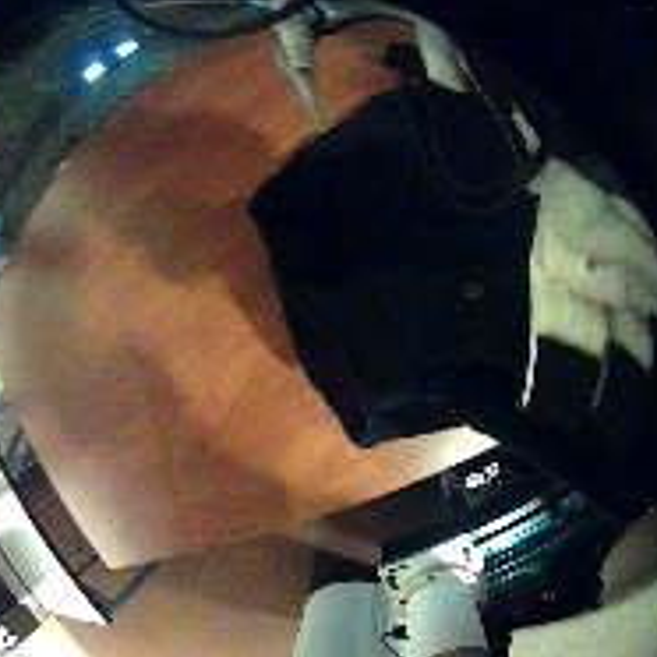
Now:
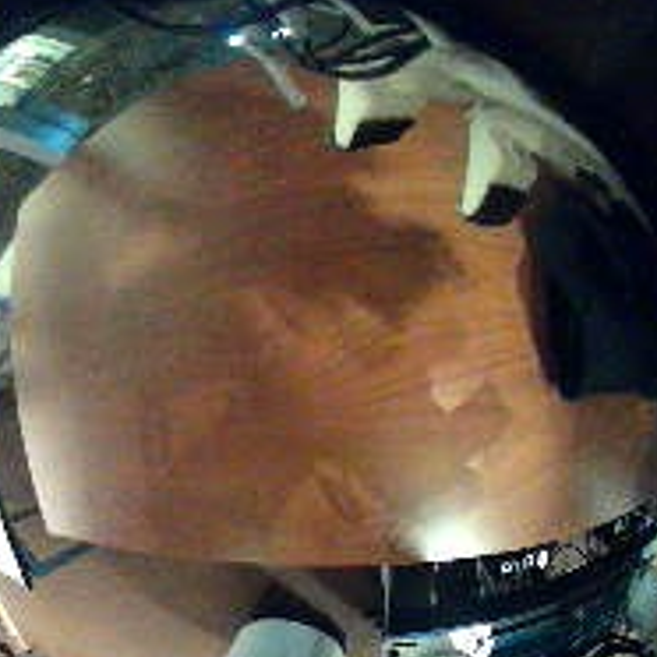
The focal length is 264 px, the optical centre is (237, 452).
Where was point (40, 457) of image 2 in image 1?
[83, 509]
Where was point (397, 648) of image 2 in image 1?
[393, 573]
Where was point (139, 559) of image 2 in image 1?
[199, 571]
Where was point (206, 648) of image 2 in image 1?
[282, 632]
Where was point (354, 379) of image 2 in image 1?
[256, 397]
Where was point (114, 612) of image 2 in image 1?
[193, 626]
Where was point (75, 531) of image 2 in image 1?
[135, 558]
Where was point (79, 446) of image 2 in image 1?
[112, 493]
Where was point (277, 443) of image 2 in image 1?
[228, 452]
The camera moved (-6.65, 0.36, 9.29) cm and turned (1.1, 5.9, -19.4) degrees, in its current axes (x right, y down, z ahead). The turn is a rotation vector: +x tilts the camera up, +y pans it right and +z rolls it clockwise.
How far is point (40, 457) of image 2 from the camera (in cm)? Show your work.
Match in image 1: (83, 509)
Lens distortion: too large to triangulate
Estimated depth ≈ 32.1 cm
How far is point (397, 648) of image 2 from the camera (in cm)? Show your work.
Match in image 1: (393, 573)
Lens distortion: too large to triangulate
Estimated depth ≈ 21.9 cm
